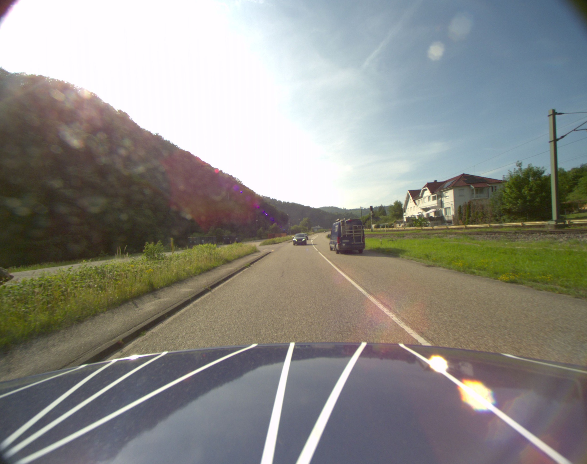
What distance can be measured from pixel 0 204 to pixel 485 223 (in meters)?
106

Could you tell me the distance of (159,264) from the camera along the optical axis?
8.57 meters

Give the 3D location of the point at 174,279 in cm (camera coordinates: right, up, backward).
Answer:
(-401, -159, -707)

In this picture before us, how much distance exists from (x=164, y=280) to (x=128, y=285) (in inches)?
41.4

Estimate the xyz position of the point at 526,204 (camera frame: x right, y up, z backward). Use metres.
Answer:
(28.43, 3.27, -26.08)

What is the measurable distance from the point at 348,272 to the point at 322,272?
3.62 ft

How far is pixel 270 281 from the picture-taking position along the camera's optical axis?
7.69 m

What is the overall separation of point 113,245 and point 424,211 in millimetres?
100636

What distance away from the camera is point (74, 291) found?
182 inches

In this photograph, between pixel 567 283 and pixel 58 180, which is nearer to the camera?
pixel 567 283

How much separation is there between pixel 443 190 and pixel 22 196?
117m

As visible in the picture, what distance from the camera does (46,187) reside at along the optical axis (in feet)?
195

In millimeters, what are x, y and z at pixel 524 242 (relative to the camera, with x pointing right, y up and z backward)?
(12263, -552, -11270)

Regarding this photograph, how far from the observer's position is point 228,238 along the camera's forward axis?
6078 cm

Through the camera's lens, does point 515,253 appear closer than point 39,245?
Yes

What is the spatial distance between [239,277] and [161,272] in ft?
9.30

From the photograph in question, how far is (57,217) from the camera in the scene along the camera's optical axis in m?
64.3

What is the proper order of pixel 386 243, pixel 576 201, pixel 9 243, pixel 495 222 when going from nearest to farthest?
pixel 386 243 → pixel 495 222 → pixel 576 201 → pixel 9 243

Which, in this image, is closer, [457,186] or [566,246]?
[566,246]

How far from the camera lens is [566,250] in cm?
879

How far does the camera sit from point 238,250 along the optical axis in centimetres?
1529

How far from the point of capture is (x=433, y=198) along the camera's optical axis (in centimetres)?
5347

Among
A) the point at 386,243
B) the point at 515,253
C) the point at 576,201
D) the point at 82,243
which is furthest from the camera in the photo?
the point at 82,243
